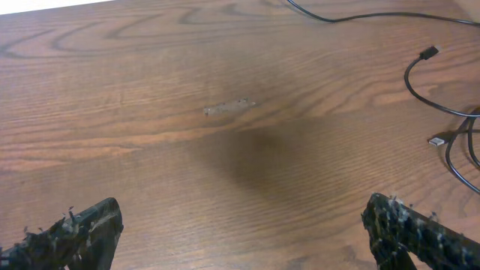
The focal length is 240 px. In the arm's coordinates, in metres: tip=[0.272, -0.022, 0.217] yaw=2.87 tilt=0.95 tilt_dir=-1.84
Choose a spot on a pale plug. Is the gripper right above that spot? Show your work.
Pale plug: at (438, 140)
Where the gripper would land: (239, 256)
Gap right in the image ≈ 0.288 m
Gap up in the image ≈ 0.150 m
Image right, in the arm's axes = (cos(yaw), sin(yaw)) = (cos(2.87), sin(2.87)) = (-0.963, 0.268)
Image up, in the arm's axes = (-sin(yaw), cos(yaw)) = (-0.268, -0.963)
Move = gap right · image right + gap up · image up = 0.288 · (-0.963, 0.268) + 0.150 · (-0.268, -0.963) = (-0.318, -0.067) m
New position = tip + move = (0.272, -0.022) + (-0.318, -0.067) = (-0.046, -0.089) m
Length of the move = √((-0.318)² + (-0.067)²) = 0.325 m
Lined up (within 0.02 m)? 0.325 ≥ 0.02, so no
